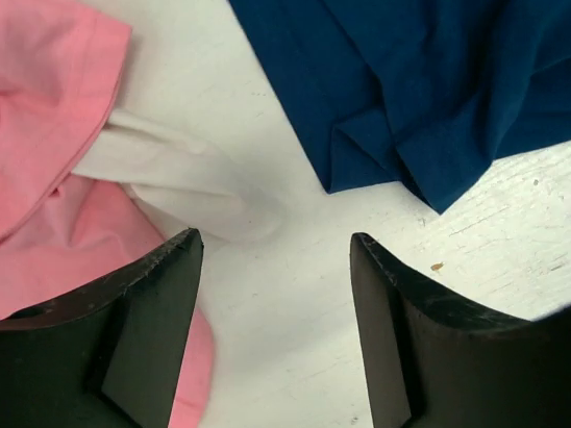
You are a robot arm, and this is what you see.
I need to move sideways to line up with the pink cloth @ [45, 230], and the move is 12.4 centimeters to the left.
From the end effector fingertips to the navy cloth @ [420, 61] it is 12.6 centimeters.
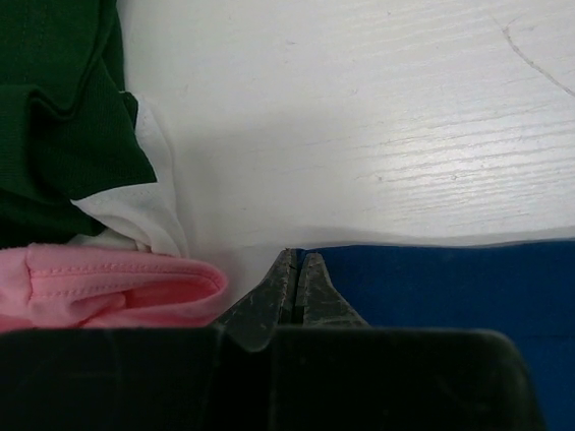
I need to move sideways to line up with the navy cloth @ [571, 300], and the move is 10.5 centimeters to the right.
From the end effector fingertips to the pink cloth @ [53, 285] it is 8.0 centimeters.
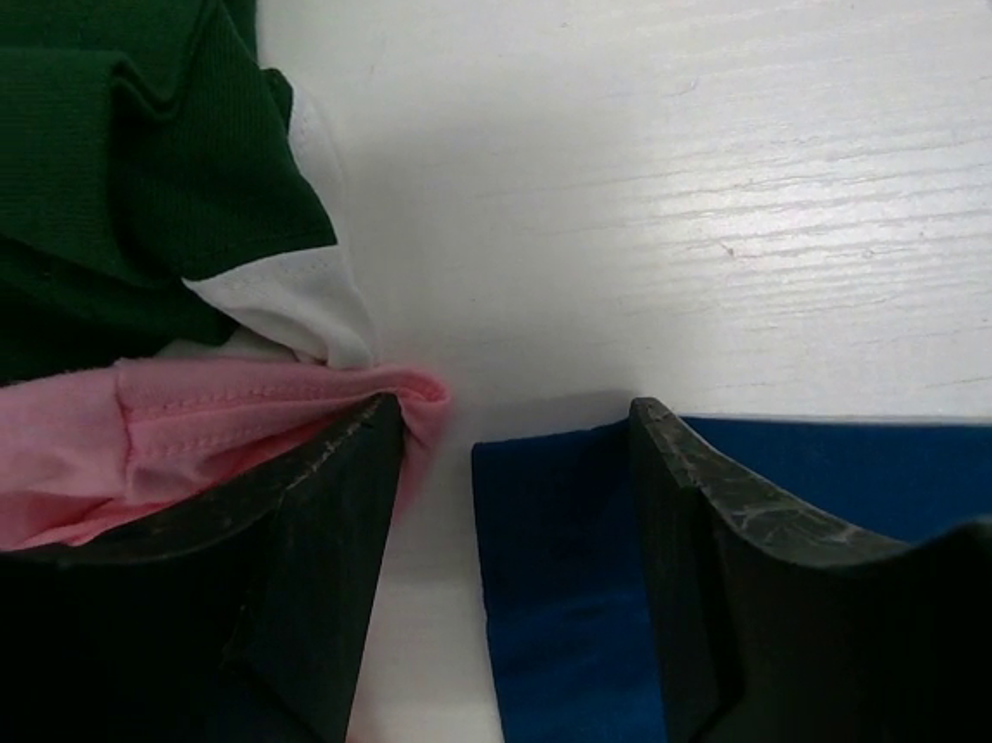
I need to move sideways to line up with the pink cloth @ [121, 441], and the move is 6.6 centimeters to the left.
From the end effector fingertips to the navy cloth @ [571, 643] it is 5.9 centimeters.
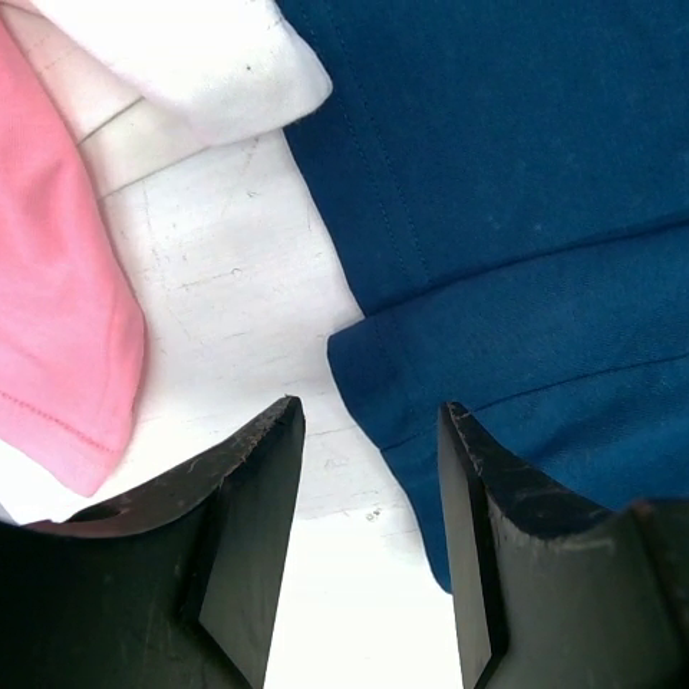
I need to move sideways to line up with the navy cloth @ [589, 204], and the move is 6.3 centimeters to the right.
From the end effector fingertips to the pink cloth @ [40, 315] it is 12.3 centimeters.
